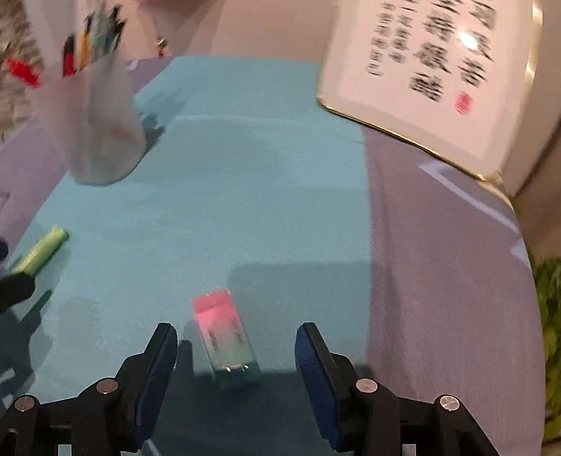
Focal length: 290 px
What's the camera depth reading for the point at (372, 170)? Roughly is fine. 217 mm
Of the point at (73, 294) and the point at (372, 177), which lies nearer to the camera? The point at (73, 294)
Estimate the distance from the camera to the point at (29, 235). Roughly is fine. 163 mm
